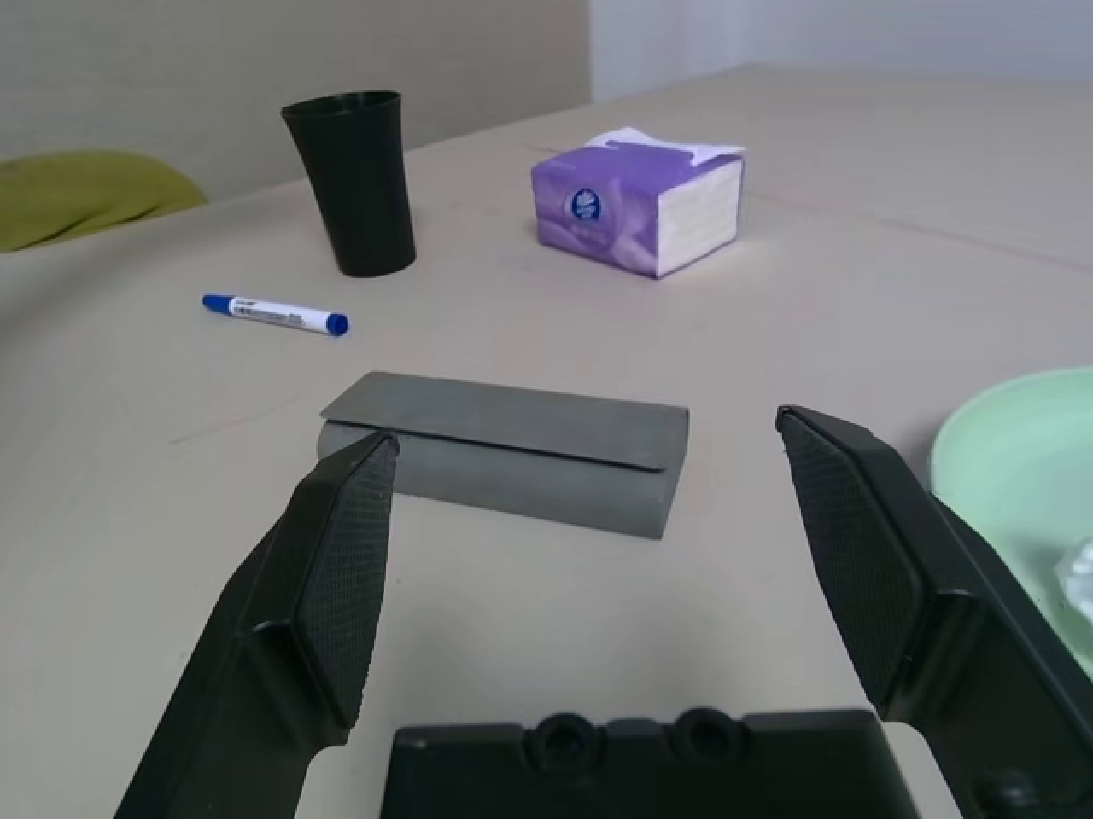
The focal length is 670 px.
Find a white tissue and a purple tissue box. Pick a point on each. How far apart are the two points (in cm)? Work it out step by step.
White tissue: at (1076, 567), depth: about 20.0 cm
Purple tissue box: at (642, 209), depth: about 43.5 cm
Gap across the image: about 20.1 cm
Depth gap = 43.5 - 20.0 = 23.5 cm
Total distance = sqrt(gap across the image^2 + depth gap^2) = sqrt(20.1^2 + 23.5^2) = 30.9 cm
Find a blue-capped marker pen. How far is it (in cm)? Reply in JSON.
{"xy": [233, 306], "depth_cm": 46.3}
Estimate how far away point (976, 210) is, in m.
0.506
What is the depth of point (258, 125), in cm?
104.3
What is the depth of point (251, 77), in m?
1.006
